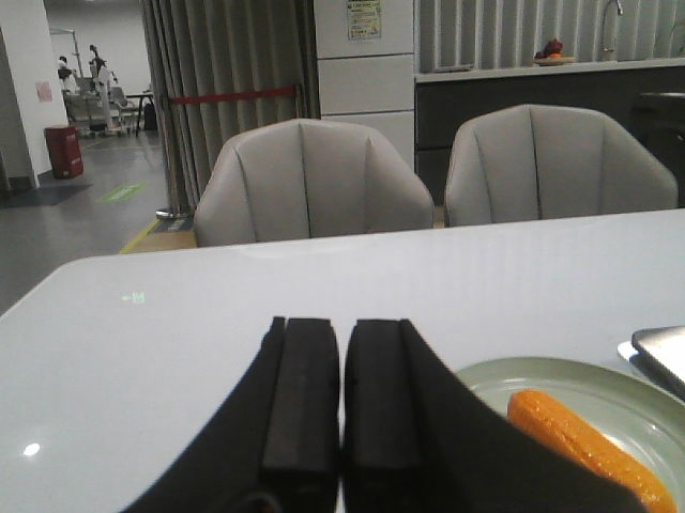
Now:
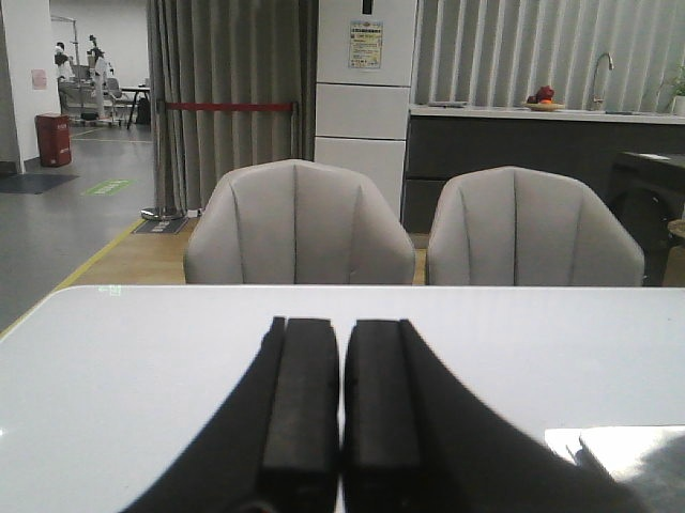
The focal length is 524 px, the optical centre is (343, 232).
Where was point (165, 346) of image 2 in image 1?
[177, 301]
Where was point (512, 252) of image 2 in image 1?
[535, 193]
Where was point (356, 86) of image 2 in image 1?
[358, 59]
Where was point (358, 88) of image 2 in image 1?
[359, 61]
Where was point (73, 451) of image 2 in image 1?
[83, 400]
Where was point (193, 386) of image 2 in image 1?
[208, 332]
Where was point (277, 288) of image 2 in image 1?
[291, 241]
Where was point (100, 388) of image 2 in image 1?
[110, 342]
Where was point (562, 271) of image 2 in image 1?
[590, 208]
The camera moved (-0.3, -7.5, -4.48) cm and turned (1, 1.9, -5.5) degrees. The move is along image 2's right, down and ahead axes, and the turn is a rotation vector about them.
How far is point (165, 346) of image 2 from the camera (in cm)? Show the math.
In image 1: (177, 301)
Lens distortion: small
With the camera's turn undone = (177, 301) rotated by (-1, -1.9, 5.5) degrees = (151, 294)
Parallax in y = 294 - 346 = -52 px
Pixels from centre = 294 - 232 = 62 px
Depth = (focal length * move down - pixels from centre * move ahead) / parallax = (524 * (-7.5) - 62 * (-4.48)) / (-52) = (-3930 - (-277.76)) / (-52) = -3652.24 / (-52) = 70.2 cm
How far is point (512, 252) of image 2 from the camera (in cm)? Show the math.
In image 1: (535, 193)
Lens distortion: small
With the camera's turn undone = (535, 193) rotated by (-1, -1.9, 5.5) degrees = (518, 220)
Parallax in y = 220 - 252 = -32 px
Pixels from centre = 220 - 232 = -12 px
Depth = (focal length * move down - pixels from centre * move ahead) / parallax = (524 * (-7.5) - (-12) * (-4.48)) / (-32) = (-3930 - 53.76) / (-32) = -3983.76 / (-32) = 124.5 cm
